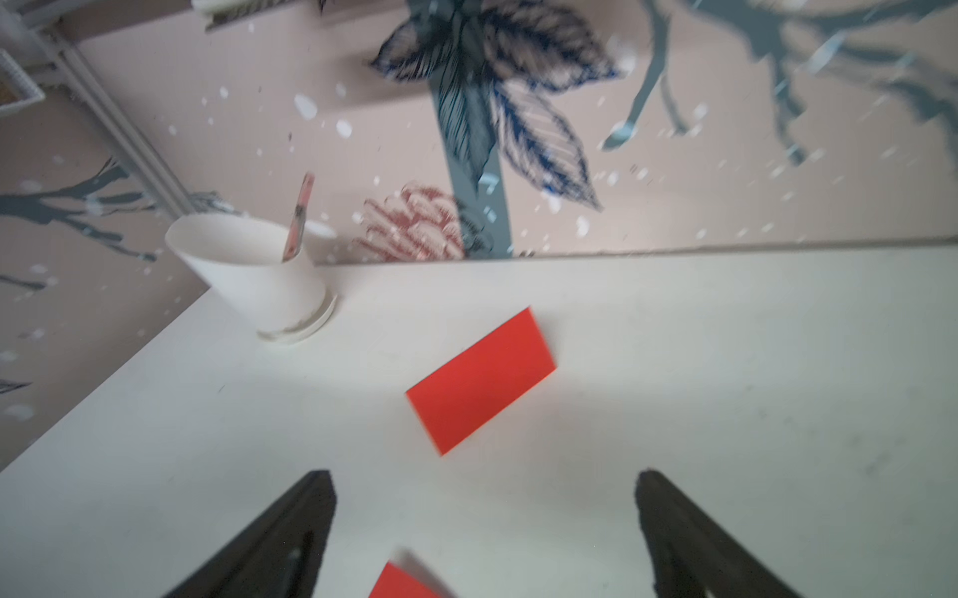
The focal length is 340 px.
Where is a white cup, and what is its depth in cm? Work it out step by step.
Position in the image: (260, 280)
Endpoints: (223, 298), (287, 233)
Size in pixels = √((287 − 223)² + (298 − 233)²) = 91 px
Physical size ≈ 11.9 cm
Distance = focal length × physical size ÷ size in pixels = 340 × 11.9 ÷ 91 = 44.5 cm
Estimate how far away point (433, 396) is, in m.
0.314
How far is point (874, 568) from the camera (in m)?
0.216
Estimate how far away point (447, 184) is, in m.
0.541
